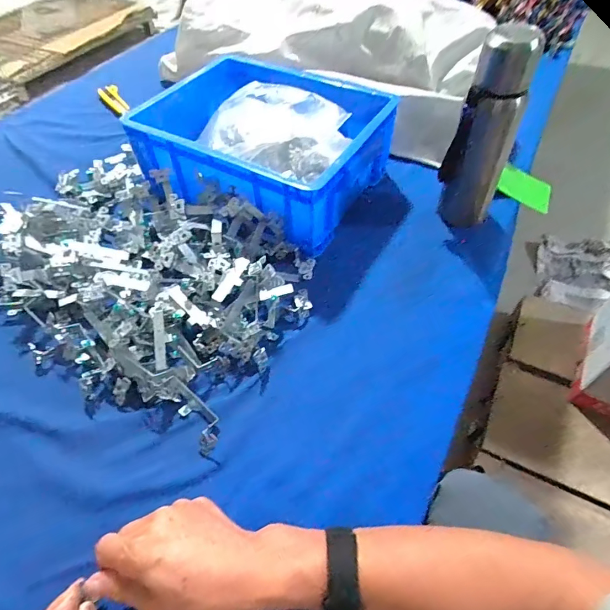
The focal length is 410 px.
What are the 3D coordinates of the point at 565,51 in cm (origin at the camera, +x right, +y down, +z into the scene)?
(62.9, -61.2, 97.8)

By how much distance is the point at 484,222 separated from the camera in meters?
0.613

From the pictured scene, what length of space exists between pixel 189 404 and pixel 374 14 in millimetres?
715

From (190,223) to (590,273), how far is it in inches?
60.37

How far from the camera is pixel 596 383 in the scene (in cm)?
110.4

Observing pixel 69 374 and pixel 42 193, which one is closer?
pixel 69 374

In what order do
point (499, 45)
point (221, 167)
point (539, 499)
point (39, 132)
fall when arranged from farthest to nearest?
point (539, 499) → point (39, 132) → point (221, 167) → point (499, 45)

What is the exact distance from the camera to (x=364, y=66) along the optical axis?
0.720 meters

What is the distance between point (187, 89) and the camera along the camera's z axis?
27.70 inches

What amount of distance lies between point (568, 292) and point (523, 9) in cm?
93.9

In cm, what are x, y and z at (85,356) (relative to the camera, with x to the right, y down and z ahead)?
(-26.3, 6.1, 48.5)

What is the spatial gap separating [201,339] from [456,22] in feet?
2.190

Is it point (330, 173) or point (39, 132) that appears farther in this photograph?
point (39, 132)

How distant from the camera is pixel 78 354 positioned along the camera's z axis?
0.484 metres

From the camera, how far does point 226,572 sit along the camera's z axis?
292mm

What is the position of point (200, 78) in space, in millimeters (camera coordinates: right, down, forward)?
(-181, -391, 701)

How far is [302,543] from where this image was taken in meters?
0.315

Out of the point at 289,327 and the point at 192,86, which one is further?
the point at 192,86

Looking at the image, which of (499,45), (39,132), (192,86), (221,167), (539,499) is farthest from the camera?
(539,499)

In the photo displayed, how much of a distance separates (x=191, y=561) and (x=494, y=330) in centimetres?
105.8

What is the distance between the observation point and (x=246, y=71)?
2.309ft

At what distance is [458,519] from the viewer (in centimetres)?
38.1

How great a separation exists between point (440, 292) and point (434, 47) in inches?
17.22
